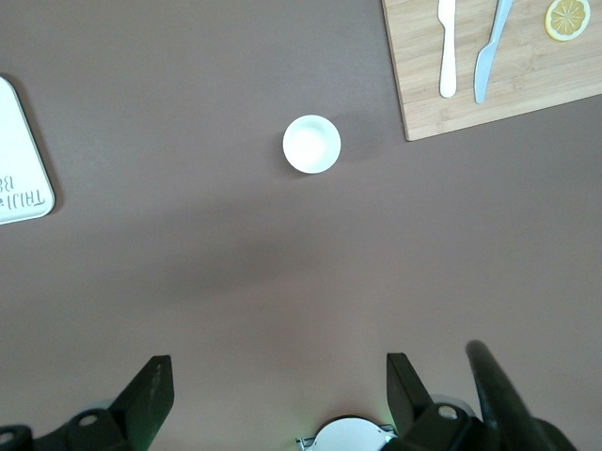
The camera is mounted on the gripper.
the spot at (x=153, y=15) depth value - 51.7 cm.
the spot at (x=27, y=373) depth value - 66.6 cm.
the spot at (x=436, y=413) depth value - 10.4 cm.
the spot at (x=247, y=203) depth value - 58.6 cm.
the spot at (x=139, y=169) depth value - 57.2 cm.
